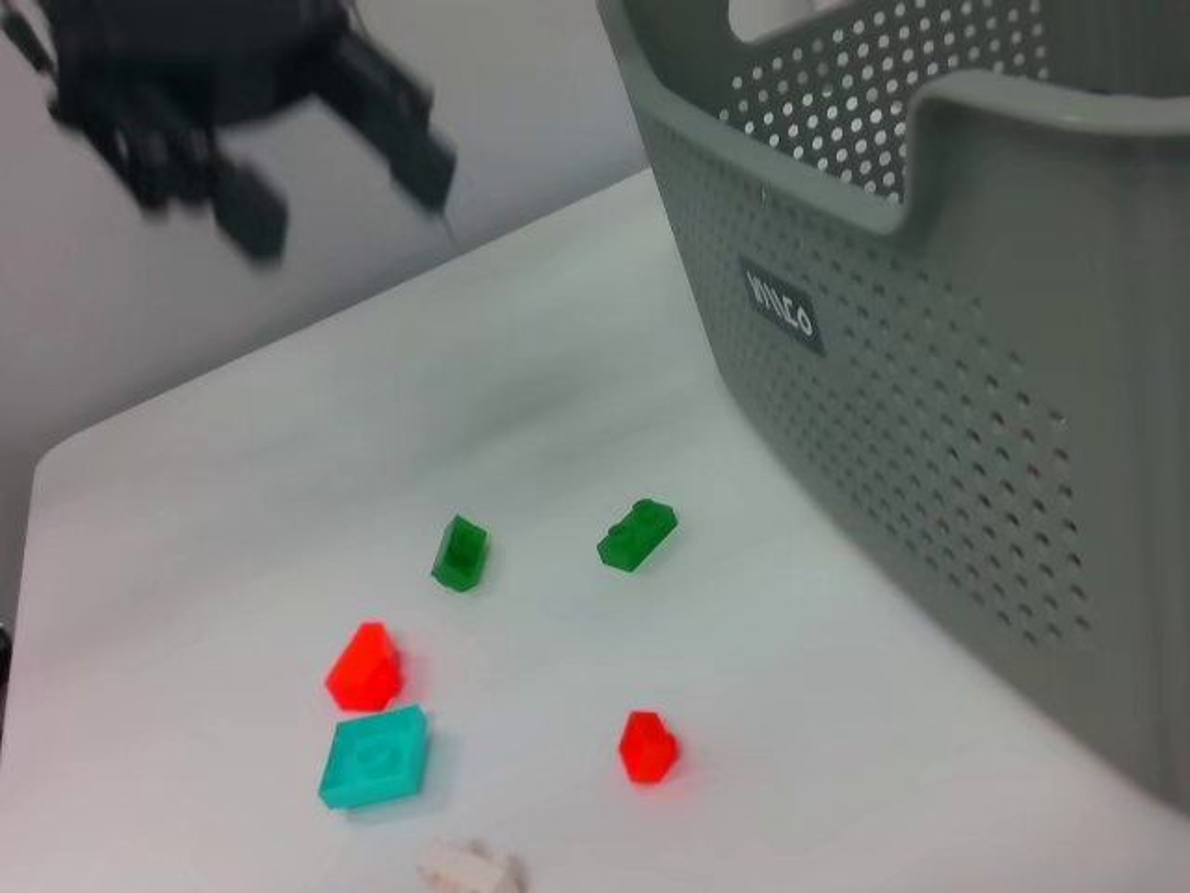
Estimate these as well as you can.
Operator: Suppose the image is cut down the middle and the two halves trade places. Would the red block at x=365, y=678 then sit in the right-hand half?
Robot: yes
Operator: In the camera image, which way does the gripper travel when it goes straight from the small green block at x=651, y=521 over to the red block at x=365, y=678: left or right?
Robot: left
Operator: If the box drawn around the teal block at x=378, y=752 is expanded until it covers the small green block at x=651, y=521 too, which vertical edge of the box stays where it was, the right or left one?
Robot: left
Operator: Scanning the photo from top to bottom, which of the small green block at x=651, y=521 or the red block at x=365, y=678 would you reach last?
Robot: the red block
